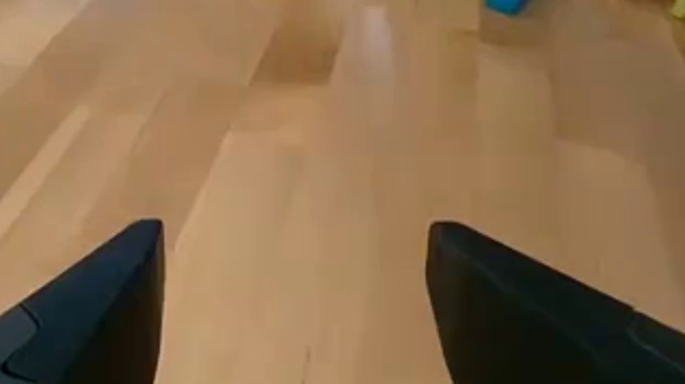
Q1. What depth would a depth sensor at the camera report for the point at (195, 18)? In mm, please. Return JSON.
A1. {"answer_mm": 481}

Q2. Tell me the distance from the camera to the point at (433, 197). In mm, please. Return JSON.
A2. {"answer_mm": 379}

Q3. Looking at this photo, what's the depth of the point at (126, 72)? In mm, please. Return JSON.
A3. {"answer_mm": 421}

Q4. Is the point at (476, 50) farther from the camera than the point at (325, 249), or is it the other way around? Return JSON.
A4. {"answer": "point at (476, 50)"}

